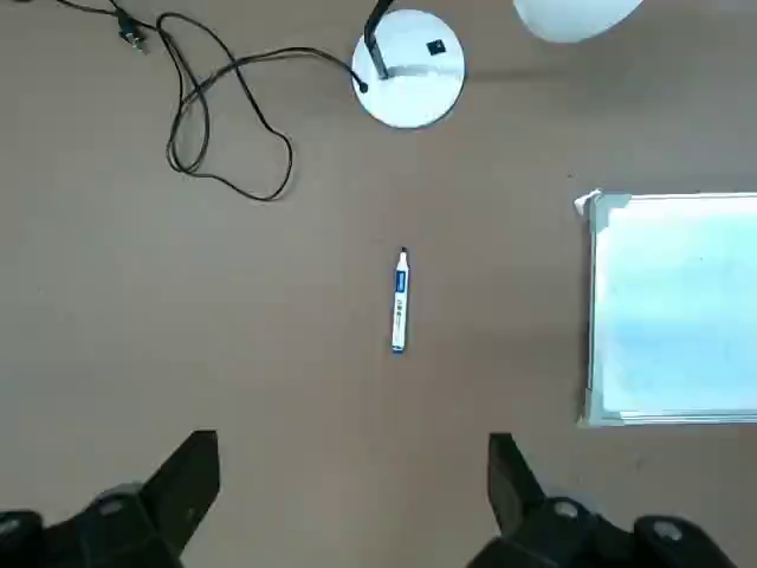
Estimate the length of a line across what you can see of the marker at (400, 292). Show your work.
Physical span ≈ 13.8 cm
Opposite edges: (397, 353), (403, 248)
Span in the image = √((403 - 397)² + (353 - 248)²) = 105 px
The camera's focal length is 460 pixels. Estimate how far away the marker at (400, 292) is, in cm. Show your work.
Depth = focal length × physical span / span in the image = 460 × 13.8 / 105 = 60.5 cm
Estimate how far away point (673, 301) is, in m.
0.580
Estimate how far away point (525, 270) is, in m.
0.591
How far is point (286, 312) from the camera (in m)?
0.610
